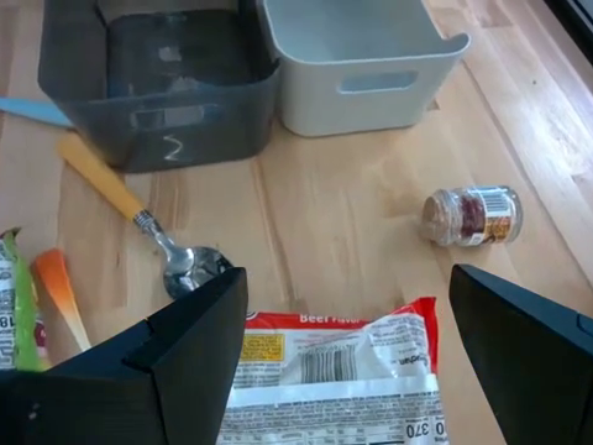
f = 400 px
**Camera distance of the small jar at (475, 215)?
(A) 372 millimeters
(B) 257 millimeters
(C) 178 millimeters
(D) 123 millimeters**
B

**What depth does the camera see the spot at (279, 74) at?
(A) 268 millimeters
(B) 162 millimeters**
A

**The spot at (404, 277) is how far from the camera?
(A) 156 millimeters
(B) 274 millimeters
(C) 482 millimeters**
B

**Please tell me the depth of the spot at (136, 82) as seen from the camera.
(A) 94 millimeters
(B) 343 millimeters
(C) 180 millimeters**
B

